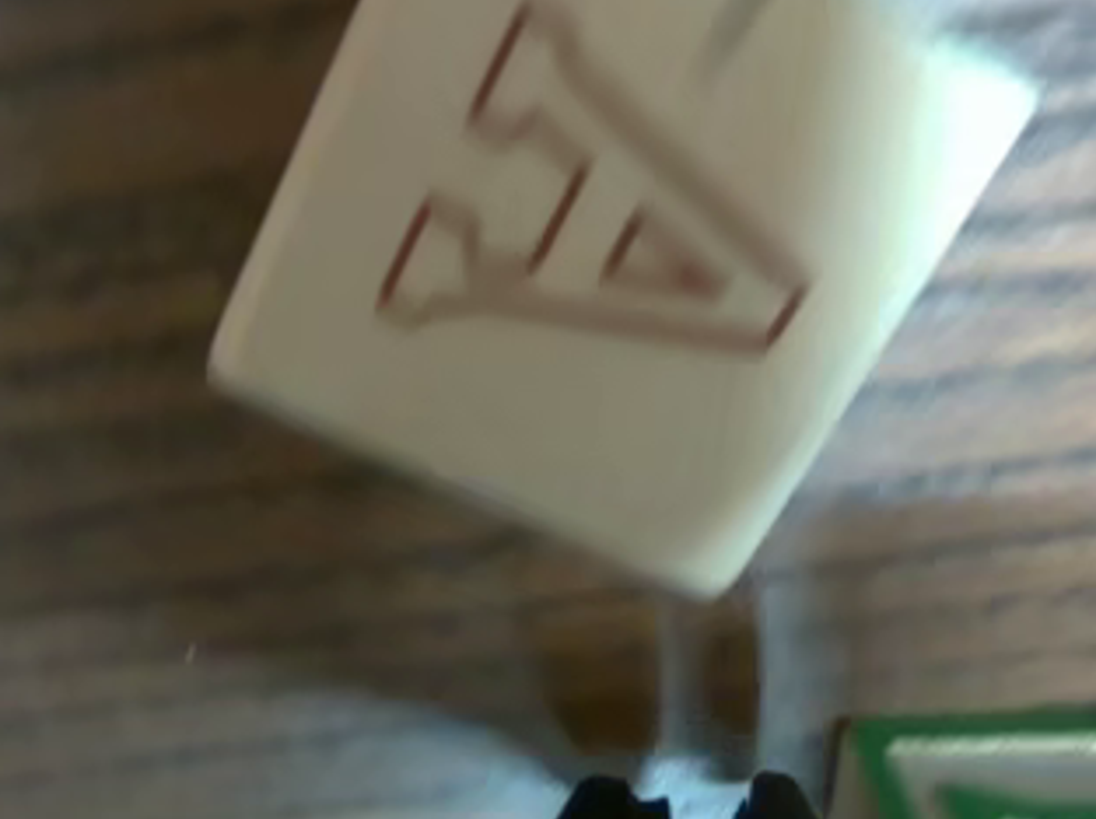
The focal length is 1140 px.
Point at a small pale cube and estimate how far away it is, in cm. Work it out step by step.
Pixel: (649, 155)
Edge pixels: (333, 74), (893, 322)
Size in pixels = sqrt((893 - 333)^2 + (322 - 74)^2) = 612 px
Actual size ≈ 2.8 cm
Distance = focal length * actual size / size in pixels = 1140 * 2.8 / 612 = 5.2 cm
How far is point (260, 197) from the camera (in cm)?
8.0
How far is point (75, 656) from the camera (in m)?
0.093
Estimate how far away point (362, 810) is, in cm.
10.1
